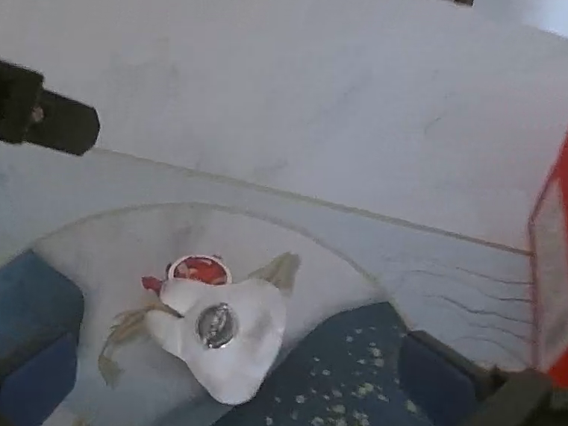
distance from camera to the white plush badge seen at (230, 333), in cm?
~22.2 centimetres.
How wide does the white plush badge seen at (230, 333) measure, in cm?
~5.7 centimetres.
